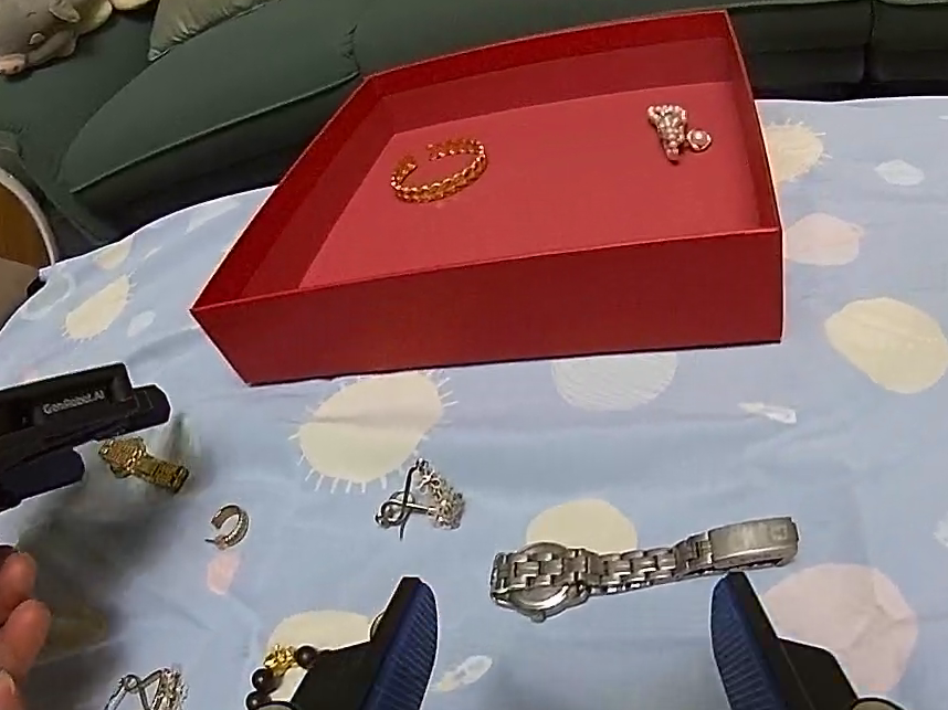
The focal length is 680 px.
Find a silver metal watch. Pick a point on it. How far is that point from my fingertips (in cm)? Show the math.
Where the fingertips would meet: at (574, 597), depth ≈ 12.9 cm
Silver metal watch: at (635, 568), depth ≈ 19.2 cm
Forward = object depth - fingertip depth = 19.2 - 12.9 = 6.3 cm
Right of the fingertips ≈ 1.8 cm
Down from the fingertips ≈ 0.9 cm
Total distance = √(forward² + right² + down²) = √(6.3² + 1.8² + 0.9²) = 6.6 cm
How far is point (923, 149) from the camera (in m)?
0.290
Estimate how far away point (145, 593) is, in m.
0.228
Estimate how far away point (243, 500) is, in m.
0.246
